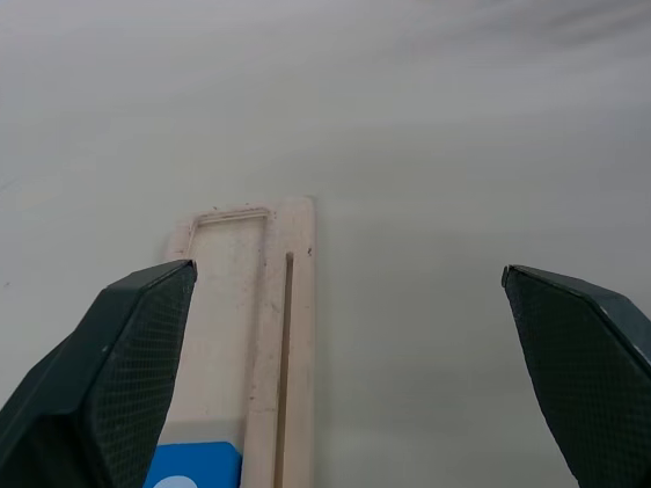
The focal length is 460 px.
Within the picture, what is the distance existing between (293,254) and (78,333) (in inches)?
4.42

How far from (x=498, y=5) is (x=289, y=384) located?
0.975ft

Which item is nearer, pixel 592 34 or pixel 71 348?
pixel 71 348

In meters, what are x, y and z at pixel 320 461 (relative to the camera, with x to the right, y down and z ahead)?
(-0.001, 0.059, 0.122)

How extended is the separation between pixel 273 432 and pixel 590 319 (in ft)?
0.284

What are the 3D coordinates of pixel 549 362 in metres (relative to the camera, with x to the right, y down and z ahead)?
(0.041, 0.022, 0.084)

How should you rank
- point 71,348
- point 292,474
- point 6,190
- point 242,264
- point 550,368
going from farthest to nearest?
point 6,190
point 242,264
point 292,474
point 550,368
point 71,348

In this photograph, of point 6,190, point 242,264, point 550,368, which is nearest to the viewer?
point 550,368

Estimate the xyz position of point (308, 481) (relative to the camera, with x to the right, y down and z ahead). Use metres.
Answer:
(-0.004, 0.061, 0.116)

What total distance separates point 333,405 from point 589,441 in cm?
7.4

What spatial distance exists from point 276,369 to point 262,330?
0.016 meters

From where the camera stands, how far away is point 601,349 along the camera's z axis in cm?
6.9

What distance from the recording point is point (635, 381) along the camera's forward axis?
62 mm

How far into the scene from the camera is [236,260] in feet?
0.591

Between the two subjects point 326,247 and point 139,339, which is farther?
point 326,247

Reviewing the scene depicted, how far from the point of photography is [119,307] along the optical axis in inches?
2.73

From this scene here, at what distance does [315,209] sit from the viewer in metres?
0.194

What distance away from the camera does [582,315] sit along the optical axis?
0.243ft

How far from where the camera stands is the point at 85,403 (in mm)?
56

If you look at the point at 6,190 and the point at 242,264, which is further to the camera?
the point at 6,190

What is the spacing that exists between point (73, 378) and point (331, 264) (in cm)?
11.9

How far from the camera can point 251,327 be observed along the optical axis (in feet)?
0.508

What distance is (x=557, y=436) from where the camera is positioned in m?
0.081
